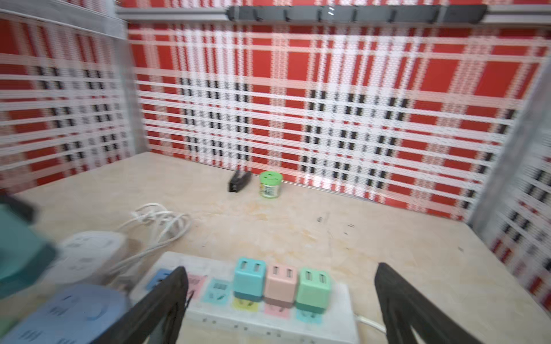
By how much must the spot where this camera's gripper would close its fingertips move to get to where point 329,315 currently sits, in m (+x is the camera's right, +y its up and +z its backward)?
(0.067, -0.132, -0.160)

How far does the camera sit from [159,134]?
807mm

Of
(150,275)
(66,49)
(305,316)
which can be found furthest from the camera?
(66,49)

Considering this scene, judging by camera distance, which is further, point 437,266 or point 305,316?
point 437,266

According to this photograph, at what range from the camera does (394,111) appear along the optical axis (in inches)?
21.29

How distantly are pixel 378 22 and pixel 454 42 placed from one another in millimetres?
182

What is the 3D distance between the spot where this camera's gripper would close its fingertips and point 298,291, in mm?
182

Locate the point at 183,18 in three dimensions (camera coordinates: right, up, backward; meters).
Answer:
(-0.294, 0.428, -0.589)

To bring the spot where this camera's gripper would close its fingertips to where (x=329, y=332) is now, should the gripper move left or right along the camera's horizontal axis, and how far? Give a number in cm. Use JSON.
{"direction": "right", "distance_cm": 6.2}

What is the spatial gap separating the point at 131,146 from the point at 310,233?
2.662 ft

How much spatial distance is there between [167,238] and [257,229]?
0.184 meters

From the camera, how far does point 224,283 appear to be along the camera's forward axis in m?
0.282

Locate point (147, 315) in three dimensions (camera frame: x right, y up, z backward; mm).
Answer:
(-46, -48, -67)

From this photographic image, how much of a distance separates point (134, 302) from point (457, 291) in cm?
50.4

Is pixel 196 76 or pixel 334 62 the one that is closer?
pixel 334 62

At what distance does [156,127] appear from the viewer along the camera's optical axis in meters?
0.797

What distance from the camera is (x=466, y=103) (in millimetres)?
482

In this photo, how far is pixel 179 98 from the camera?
726 mm

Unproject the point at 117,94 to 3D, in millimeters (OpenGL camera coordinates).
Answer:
(-607, 258, -721)

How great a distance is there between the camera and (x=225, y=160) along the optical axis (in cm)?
77.6

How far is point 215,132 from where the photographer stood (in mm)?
740

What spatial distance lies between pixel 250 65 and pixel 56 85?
56.9 cm

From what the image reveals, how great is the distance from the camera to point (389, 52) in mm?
495

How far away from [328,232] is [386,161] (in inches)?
12.09

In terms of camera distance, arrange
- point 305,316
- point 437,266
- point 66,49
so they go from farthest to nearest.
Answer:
point 66,49 → point 437,266 → point 305,316

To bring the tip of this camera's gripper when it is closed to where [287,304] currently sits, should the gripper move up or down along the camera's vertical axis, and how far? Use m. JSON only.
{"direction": "down", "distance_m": 0.120}
